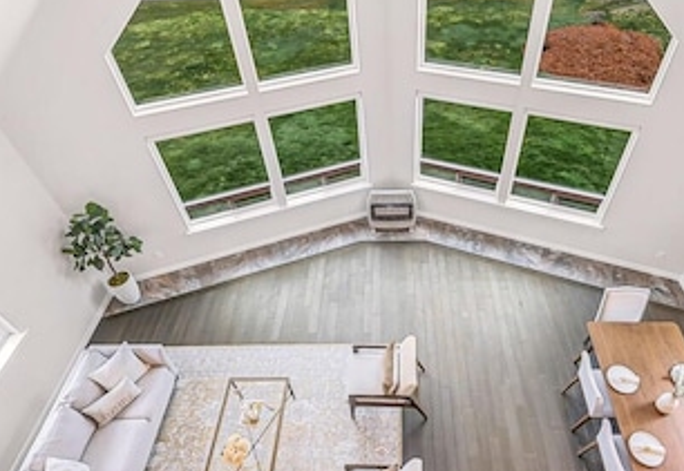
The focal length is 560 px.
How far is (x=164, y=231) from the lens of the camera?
6.74m

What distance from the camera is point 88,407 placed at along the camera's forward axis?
5125 millimetres

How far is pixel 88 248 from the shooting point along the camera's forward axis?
5.93 m

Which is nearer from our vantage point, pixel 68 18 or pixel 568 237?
pixel 68 18

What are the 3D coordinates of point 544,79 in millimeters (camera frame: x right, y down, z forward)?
(2100, -1620, 5493)

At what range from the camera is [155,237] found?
6.74 metres

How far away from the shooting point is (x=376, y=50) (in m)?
5.93

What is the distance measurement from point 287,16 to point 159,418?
4.12 m

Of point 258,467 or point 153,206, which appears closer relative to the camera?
point 258,467

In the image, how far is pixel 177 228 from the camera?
22.2 feet

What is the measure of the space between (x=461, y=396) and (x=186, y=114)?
403 centimetres

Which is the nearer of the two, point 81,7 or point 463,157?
point 81,7

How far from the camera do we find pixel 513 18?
5299mm

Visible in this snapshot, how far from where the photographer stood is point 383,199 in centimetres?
698

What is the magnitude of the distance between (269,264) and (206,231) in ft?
2.81

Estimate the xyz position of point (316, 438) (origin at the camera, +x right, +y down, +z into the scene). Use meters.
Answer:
(-0.21, 1.86, 5.25)

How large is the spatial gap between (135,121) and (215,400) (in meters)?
2.93

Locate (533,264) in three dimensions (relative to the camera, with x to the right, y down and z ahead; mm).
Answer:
(2347, 338, 6601)

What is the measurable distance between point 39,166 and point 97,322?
1835mm

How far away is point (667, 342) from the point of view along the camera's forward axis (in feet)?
15.7

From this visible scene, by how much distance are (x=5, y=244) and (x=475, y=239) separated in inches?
199
